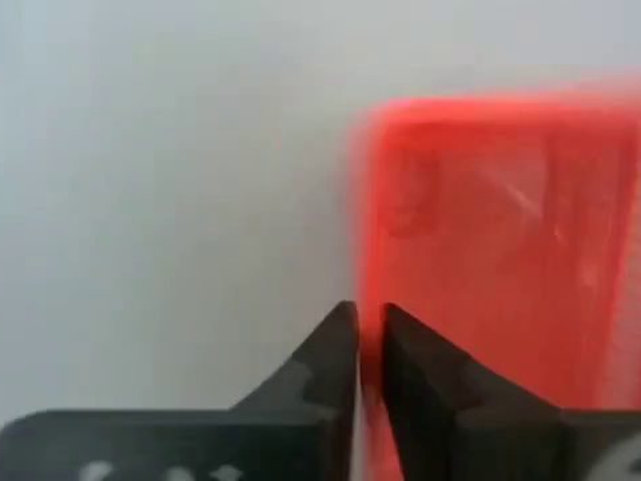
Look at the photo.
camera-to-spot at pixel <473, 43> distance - 13.2 cm
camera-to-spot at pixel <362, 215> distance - 13.9 cm
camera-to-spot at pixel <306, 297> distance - 15.4 cm
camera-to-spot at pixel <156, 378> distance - 15.8 cm
